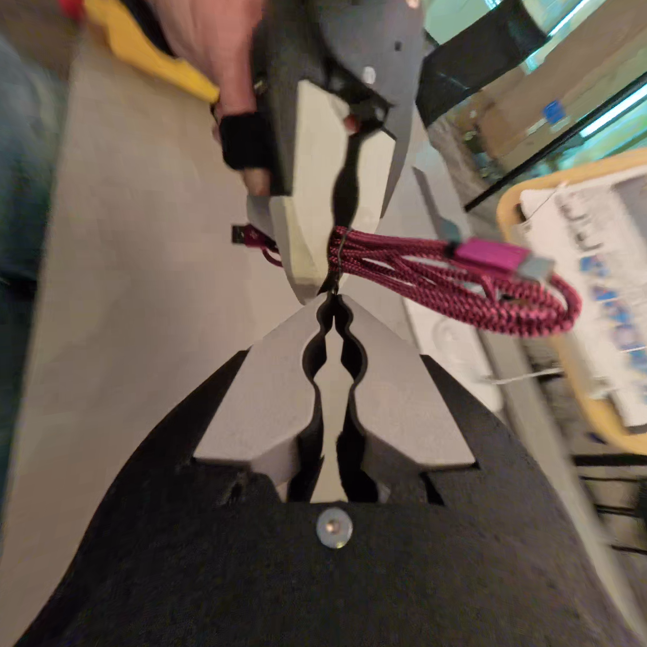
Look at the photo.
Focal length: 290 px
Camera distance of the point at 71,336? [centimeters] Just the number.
21.6

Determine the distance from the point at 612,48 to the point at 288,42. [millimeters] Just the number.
4140

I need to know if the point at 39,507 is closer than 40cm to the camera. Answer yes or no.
yes

